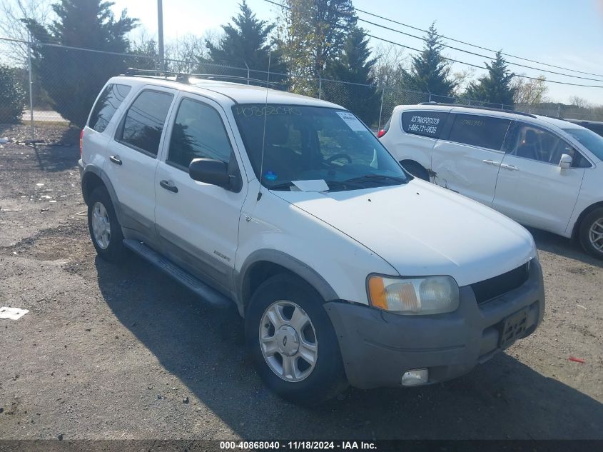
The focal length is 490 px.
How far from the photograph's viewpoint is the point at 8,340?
3.89 meters

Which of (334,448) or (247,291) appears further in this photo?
(247,291)

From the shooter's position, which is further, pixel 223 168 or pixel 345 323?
pixel 223 168

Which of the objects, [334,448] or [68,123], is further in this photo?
[68,123]

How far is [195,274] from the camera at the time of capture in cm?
408

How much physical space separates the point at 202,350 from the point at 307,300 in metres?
1.32

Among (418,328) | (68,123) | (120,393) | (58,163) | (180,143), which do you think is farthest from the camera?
(68,123)

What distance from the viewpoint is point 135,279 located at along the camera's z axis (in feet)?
16.9

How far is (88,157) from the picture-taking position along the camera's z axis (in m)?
5.51

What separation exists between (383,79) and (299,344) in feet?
82.8

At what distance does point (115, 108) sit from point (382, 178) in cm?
303

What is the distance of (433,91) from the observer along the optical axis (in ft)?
91.2

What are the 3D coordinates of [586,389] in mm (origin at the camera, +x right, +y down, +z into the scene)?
(2064, 1185, 3588)

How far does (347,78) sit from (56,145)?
12.5 meters

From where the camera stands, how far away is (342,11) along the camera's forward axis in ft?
60.5

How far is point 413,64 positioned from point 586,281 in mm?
25004

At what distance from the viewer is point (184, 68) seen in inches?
715

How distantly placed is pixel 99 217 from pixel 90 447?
10.3 feet

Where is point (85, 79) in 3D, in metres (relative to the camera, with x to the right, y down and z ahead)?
(-6.84, -4.63, 15.66)

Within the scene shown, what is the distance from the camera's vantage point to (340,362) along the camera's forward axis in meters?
2.87

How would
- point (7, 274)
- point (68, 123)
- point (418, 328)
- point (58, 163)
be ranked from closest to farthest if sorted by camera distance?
point (418, 328) → point (7, 274) → point (58, 163) → point (68, 123)

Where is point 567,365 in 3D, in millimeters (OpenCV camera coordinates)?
(2094, 1101, 3895)

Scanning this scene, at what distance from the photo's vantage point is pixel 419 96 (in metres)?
22.0
